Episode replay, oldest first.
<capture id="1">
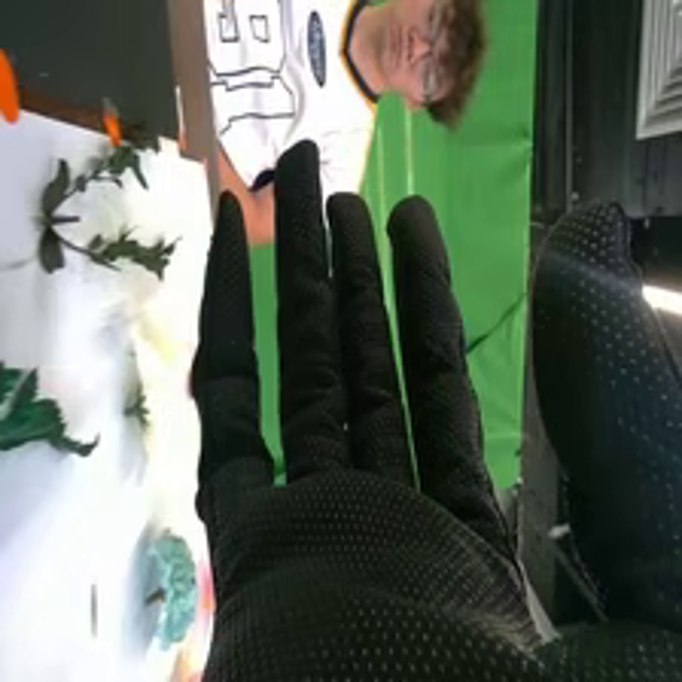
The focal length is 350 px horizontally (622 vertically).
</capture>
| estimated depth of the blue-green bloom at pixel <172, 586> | 22.6 cm |
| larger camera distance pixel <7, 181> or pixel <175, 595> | Pixel <175, 595> |
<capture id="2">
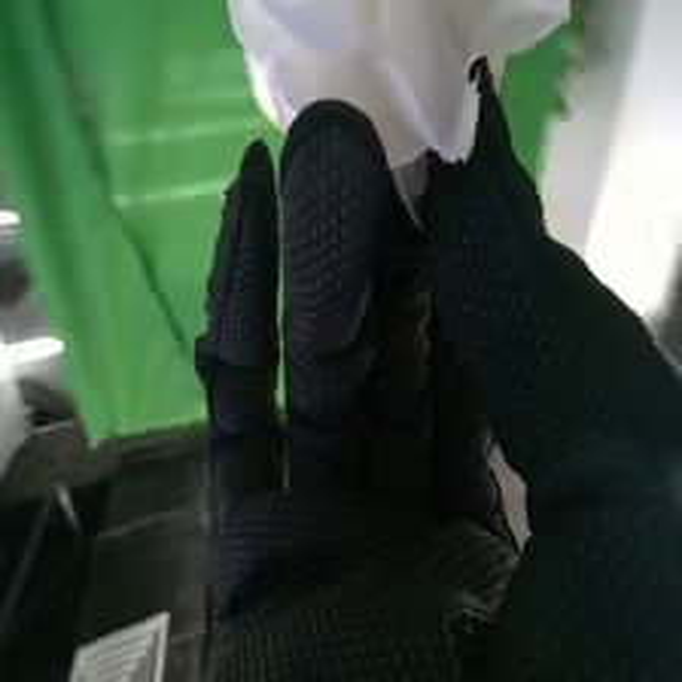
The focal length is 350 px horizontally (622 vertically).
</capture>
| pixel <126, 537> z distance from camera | 249.9 cm |
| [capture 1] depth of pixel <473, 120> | 145.8 cm |
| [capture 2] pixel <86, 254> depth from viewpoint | 109.5 cm |
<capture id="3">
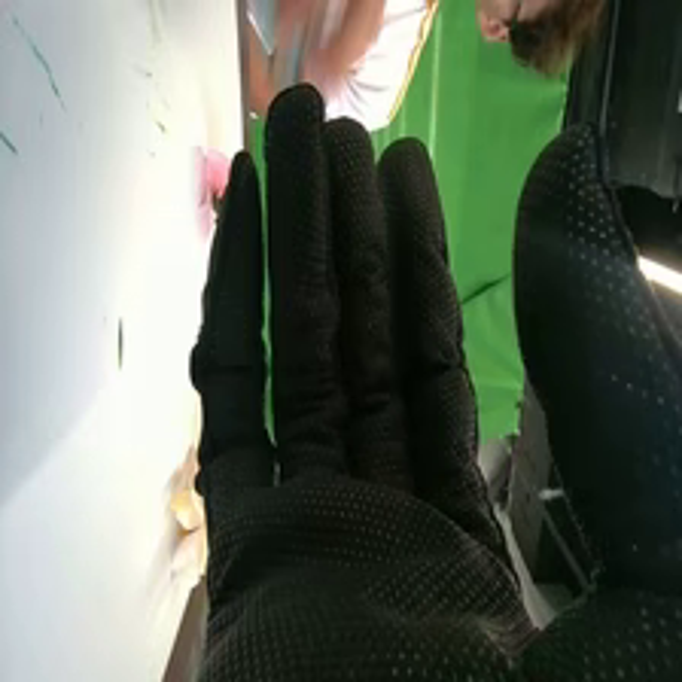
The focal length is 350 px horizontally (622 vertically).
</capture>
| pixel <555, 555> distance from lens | 316.1 cm |
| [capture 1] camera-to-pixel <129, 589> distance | 21.9 cm |
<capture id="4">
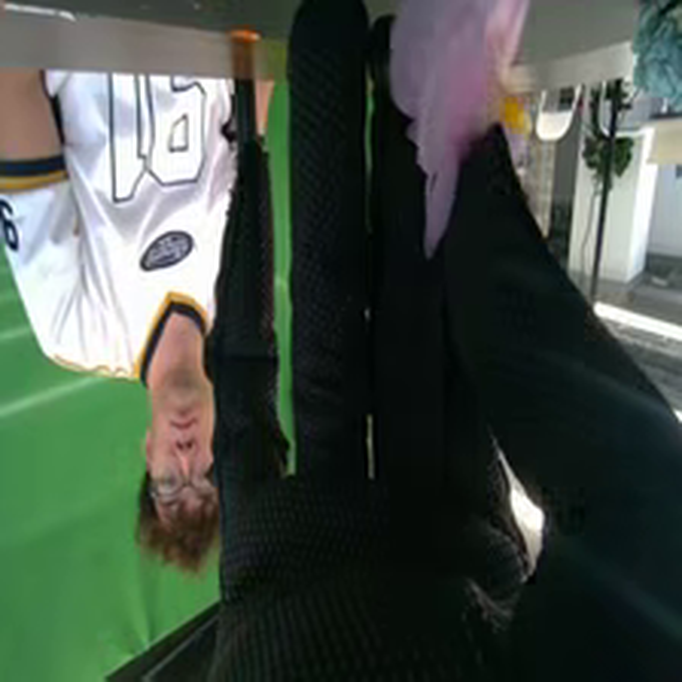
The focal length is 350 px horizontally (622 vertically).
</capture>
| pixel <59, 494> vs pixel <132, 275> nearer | Pixel <132, 275> |
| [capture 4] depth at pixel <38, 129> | 42.6 cm |
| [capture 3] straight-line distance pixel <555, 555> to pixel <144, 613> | 375.1 cm |
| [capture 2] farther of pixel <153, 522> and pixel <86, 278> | Pixel <153, 522> |
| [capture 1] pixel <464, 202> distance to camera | 148.8 cm |
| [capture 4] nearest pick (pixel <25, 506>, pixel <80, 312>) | Pixel <80, 312> |
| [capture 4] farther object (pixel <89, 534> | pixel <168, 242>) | Pixel <89, 534> |
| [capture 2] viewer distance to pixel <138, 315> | 125.5 cm |
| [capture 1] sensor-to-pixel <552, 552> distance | 314.3 cm |
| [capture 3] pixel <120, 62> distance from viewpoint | 19.2 cm |
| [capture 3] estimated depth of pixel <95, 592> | 17.7 cm |
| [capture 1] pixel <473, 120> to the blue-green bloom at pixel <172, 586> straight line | 152.8 cm |
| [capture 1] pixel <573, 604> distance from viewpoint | 293.0 cm |
